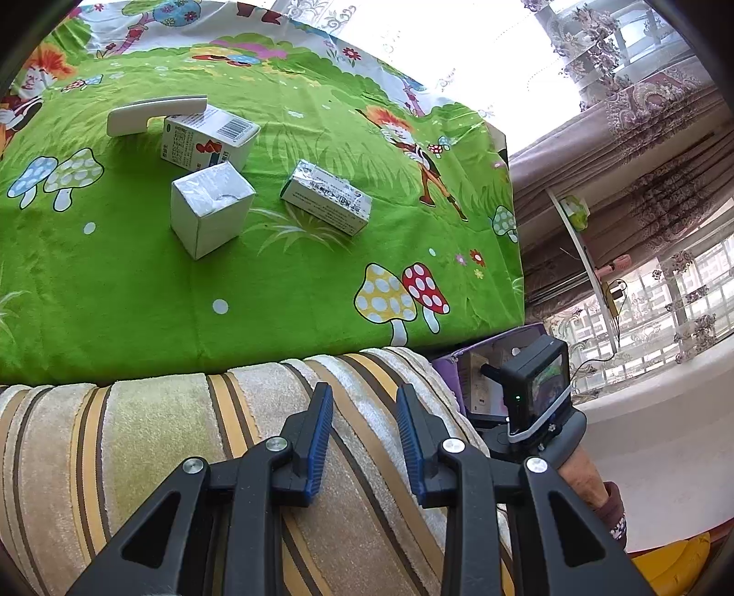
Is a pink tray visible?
No.
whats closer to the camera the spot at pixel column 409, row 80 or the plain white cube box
plain white cube box
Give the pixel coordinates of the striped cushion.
column 161, row 440
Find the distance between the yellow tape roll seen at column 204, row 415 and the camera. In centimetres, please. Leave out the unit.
Not in the image.
